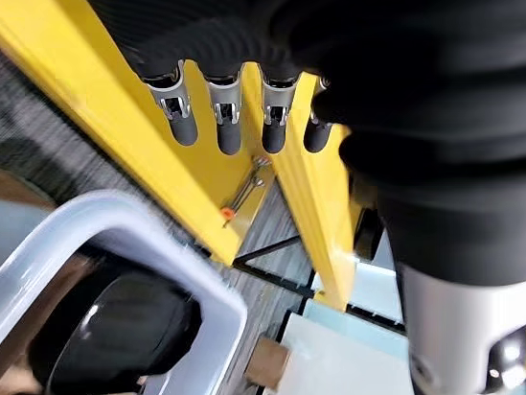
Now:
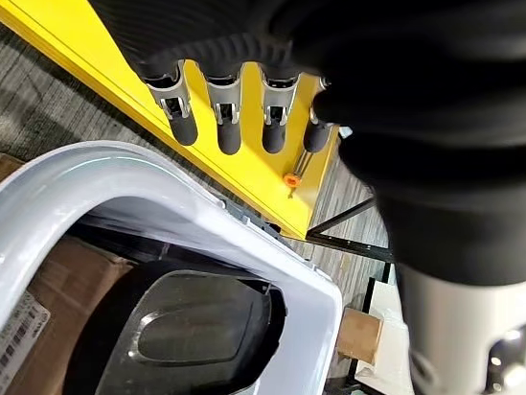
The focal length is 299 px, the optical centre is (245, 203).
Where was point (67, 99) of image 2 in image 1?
[36, 110]
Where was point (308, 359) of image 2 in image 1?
[213, 362]
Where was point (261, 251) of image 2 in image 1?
[189, 269]
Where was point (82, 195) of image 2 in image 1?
[91, 221]
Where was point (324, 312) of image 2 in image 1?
[232, 324]
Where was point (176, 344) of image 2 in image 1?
[113, 332]
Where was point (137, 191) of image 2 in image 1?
[120, 221]
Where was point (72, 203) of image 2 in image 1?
[85, 225]
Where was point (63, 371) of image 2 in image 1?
[31, 337]
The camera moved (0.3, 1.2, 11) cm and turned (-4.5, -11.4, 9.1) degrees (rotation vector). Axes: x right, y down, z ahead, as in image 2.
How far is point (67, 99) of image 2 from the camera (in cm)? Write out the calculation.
In image 1: (36, 110)
Lens distortion: small
With the camera's turn undone = (36, 110) rotated by (4.5, 11.4, -9.1) degrees = (99, 123)
Parallax in x = 99 - 67 = 32 px
Pixels from centre = 99 - 245 = -146 px
Depth = (focal length × move right - pixels from centre × move ahead) / parallax = (299 × 0.3 - (-146) × 11) / 32 = (89.7 - (-1606)) / 32 = 1695.7 / 32 = 53.0 cm
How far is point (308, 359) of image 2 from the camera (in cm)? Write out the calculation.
In image 1: (213, 362)
Lens distortion: small
With the camera's turn undone = (213, 362) rotated by (4.5, 11.4, -9.1) degrees = (296, 332)
Parallax in y = 332 - 359 = -27 px
Pixels from centre = 332 - 203 = 129 px
Depth = (focal length × move down - pixels from centre × move ahead) / parallax = (299 × 1.2 - 129 × 11) / (-27) = (358.8 - 1419) / (-27) = -1060.2 / (-27) = 39.3 cm
